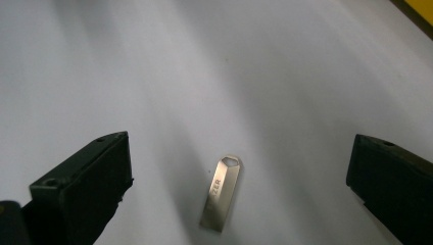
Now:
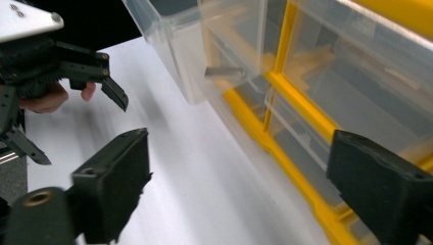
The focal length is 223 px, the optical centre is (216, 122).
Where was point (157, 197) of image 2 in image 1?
[179, 61]
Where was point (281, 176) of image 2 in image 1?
[412, 34]
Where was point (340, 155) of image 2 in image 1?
on the gripper
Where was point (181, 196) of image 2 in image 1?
[221, 61]
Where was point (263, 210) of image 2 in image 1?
[379, 89]
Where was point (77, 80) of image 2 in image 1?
out of view
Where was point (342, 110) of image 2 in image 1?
out of view
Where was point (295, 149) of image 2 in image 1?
out of view
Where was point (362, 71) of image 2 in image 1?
out of view
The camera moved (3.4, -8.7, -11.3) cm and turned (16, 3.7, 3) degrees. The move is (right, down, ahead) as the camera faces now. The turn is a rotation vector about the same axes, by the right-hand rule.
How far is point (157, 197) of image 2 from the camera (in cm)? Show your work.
Match in image 1: (179, 61)
Lens distortion: small
Corrected for the turn = (179, 61) rotated by (-16, -3.7, -3) degrees = (164, 127)
Parallax in y = 127 − 197 = -70 px
Pixels from centre = 127 − 122 = 5 px
Depth = (focal length × move down − pixels from centre × move ahead) ÷ parallax = (223 × (-8.7) − 5 × (-11.3)) ÷ (-70) = (-1940.1 − (-56.5)) ÷ (-70) = -1883.6 ÷ (-70) = 26.9 cm
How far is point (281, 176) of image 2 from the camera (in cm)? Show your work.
Match in image 1: (412, 34)
Lens distortion: small
Corrected for the turn = (412, 34) rotated by (-16, -3.7, -3) degrees = (373, 94)
Parallax in x = 373 − 281 = 92 px
Pixels from centre = 373 − 216 = 157 px
Depth = (focal length × move right − pixels from centre × move ahead) ÷ parallax = (223 × 3.4 − 157 × (-11.3)) ÷ 92 = (758.2 − (-1774.1)) ÷ 92 = 2532.3 ÷ 92 = 27.5 cm
